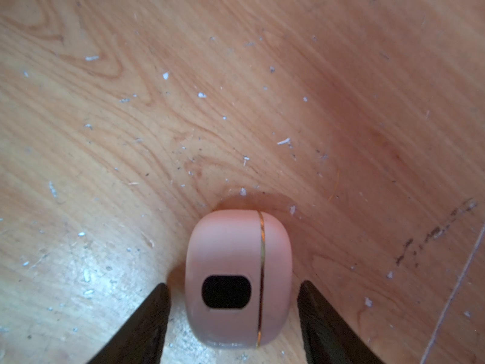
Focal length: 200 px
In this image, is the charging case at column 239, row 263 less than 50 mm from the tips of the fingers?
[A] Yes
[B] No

A

